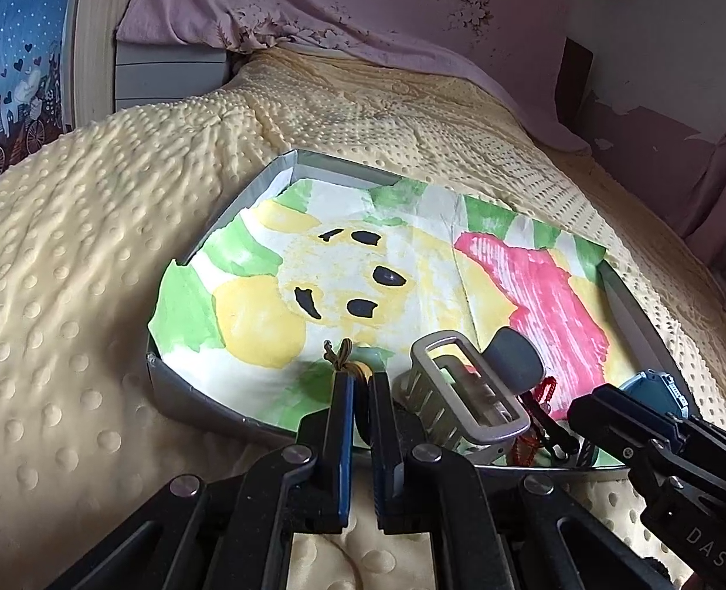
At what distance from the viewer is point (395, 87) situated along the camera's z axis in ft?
2.96

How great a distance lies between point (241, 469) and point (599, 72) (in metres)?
1.97

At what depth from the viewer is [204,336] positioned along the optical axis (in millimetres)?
152

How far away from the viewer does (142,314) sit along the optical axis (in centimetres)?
16.1

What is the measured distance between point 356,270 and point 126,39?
1.23m

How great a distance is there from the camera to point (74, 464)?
0.312ft

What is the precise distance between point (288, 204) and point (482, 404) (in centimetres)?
20.8

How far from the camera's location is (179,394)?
11.3 cm

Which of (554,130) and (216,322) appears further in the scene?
(554,130)

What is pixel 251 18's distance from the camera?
0.83m

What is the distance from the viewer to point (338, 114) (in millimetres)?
573

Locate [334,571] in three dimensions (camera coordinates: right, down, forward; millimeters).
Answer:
(-10, 99, 101)

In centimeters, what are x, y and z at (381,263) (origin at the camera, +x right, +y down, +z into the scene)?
(1.3, -2.2, 25.4)

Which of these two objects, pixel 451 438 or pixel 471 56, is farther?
pixel 471 56

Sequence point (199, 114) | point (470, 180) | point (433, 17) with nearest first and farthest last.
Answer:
point (199, 114) < point (470, 180) < point (433, 17)

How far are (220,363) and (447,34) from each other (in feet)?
4.96

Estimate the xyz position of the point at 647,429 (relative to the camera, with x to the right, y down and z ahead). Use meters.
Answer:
(0.123, 0.058, 0.112)

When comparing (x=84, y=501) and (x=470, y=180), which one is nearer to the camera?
(x=84, y=501)

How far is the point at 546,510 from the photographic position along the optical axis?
0.181ft

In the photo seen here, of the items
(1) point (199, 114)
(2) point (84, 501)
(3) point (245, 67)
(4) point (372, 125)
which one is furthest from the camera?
(3) point (245, 67)

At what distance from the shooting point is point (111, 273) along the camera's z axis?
0.17m

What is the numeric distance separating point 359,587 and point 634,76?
5.927 ft

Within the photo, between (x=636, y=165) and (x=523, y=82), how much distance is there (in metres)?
0.59
